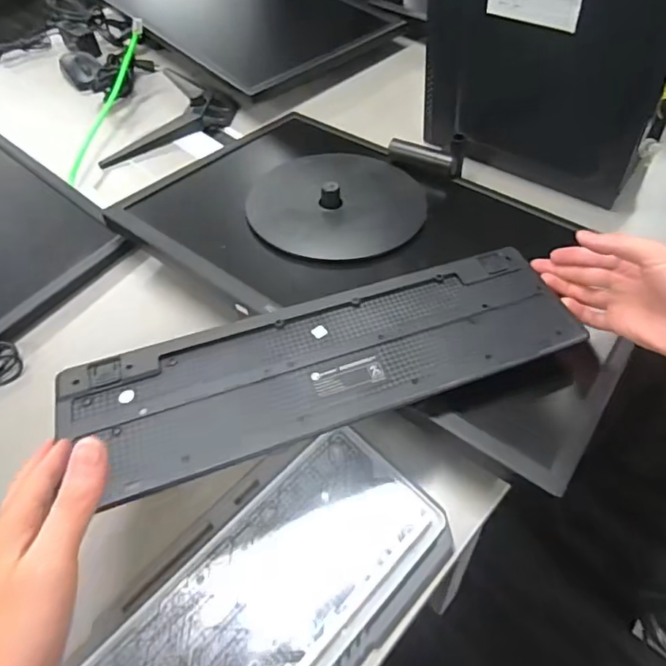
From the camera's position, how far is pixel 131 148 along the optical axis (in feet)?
2.659

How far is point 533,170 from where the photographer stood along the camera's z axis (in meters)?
0.648

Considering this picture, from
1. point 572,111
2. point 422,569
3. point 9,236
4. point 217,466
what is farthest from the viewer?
point 9,236

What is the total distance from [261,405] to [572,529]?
964mm

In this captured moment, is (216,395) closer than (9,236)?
Yes

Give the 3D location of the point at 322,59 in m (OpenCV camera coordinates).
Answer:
(-0.018, -0.462, 0.865)

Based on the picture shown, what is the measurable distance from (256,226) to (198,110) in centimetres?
31.9

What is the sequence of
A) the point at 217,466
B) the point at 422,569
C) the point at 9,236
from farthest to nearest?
the point at 9,236 → the point at 422,569 → the point at 217,466

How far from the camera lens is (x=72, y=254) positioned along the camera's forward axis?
0.703 meters

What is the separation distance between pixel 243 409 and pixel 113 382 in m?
0.106

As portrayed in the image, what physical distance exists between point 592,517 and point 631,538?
80mm

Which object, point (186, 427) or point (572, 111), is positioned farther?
point (572, 111)

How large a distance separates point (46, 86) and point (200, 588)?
1.020 metres

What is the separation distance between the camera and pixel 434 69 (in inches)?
25.66

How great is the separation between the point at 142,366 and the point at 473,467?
0.288m

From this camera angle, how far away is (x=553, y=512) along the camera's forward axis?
113.7 cm

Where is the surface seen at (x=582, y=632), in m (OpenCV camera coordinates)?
(0.476, 0.563, 1.063)

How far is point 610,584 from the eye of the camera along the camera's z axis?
1.099m

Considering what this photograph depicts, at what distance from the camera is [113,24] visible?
101.5 cm

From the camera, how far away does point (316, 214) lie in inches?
24.13

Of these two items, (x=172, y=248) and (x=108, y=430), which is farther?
(x=172, y=248)

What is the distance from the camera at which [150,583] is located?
465mm

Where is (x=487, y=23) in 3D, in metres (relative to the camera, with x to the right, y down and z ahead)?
(0.172, -0.345, 0.554)
